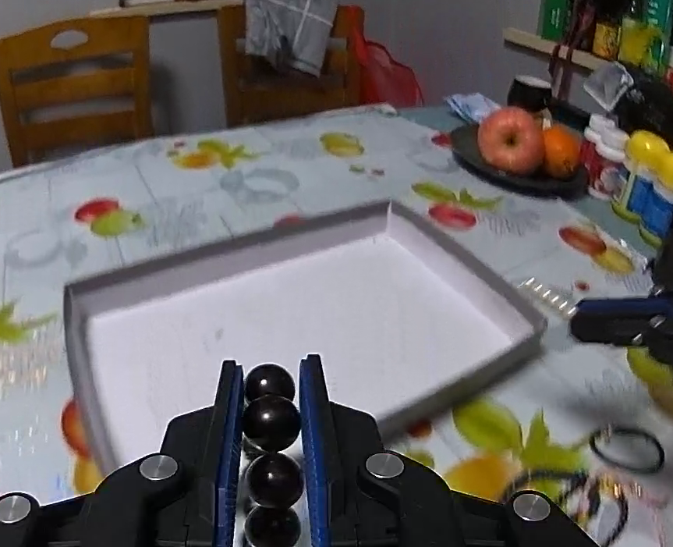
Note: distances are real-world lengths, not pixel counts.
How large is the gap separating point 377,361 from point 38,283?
289 mm

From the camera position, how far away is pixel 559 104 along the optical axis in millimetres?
875

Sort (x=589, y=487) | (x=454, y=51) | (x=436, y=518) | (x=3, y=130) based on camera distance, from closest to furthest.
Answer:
(x=436, y=518) < (x=589, y=487) < (x=3, y=130) < (x=454, y=51)

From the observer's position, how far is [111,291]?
329 millimetres

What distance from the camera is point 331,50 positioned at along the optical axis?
4.108 ft

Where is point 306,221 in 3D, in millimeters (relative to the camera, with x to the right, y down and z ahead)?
(-25, -43, 401)

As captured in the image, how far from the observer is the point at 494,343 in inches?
13.69

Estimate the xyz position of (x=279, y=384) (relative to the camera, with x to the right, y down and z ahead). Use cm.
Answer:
(-1.5, 3.0, 12.6)

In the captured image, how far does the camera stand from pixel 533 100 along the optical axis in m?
0.777

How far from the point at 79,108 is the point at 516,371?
1214mm

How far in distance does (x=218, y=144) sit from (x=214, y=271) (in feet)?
1.015

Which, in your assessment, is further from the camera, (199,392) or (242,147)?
(242,147)

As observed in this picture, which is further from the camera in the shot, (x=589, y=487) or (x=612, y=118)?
(x=612, y=118)

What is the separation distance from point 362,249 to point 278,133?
30.8 cm

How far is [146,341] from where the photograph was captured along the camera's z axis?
317 millimetres

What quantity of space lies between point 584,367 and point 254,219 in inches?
13.04

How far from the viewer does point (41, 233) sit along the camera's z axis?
0.416 metres

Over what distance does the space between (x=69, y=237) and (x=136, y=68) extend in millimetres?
824

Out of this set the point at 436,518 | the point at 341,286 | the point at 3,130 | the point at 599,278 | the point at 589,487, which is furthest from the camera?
the point at 3,130

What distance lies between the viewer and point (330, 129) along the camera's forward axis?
0.693 meters

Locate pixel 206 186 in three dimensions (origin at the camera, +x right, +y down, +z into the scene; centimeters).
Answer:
(-14.6, -9.8, 52.1)

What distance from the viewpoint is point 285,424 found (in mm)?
113

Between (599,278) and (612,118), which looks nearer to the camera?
(599,278)
